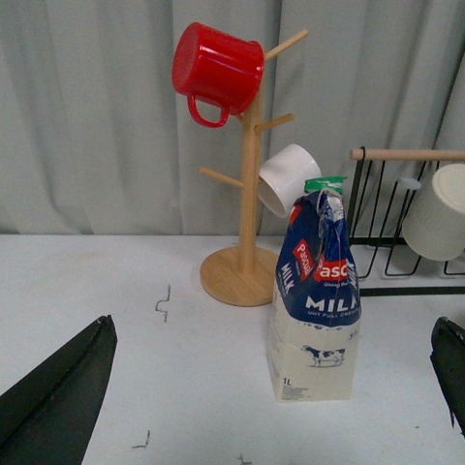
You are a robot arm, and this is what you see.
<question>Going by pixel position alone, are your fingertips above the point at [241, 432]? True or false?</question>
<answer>True</answer>
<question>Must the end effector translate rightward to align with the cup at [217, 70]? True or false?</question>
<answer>False</answer>
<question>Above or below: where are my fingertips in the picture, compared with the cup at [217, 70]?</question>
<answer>Below</answer>
